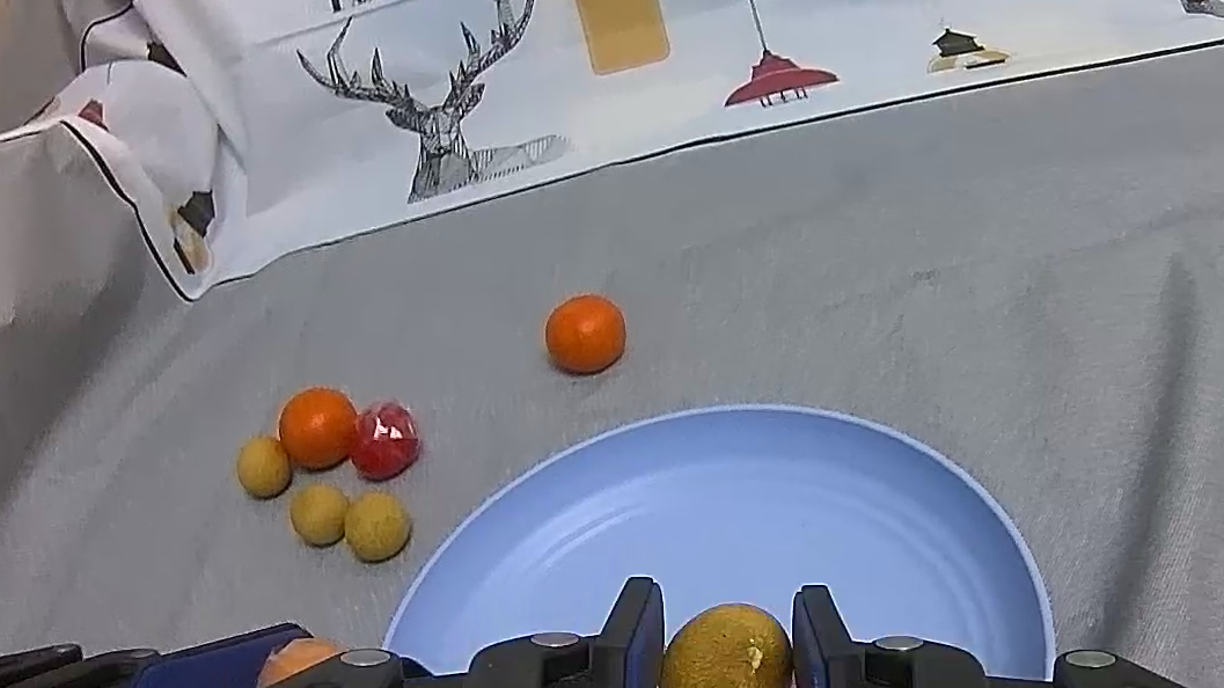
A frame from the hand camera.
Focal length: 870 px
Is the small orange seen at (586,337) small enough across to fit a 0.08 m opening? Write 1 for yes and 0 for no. 1
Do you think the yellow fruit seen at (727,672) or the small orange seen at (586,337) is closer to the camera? the yellow fruit
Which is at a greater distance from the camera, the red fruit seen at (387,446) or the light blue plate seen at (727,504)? the red fruit
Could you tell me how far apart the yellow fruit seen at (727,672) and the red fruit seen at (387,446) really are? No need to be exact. roughly 0.26 m
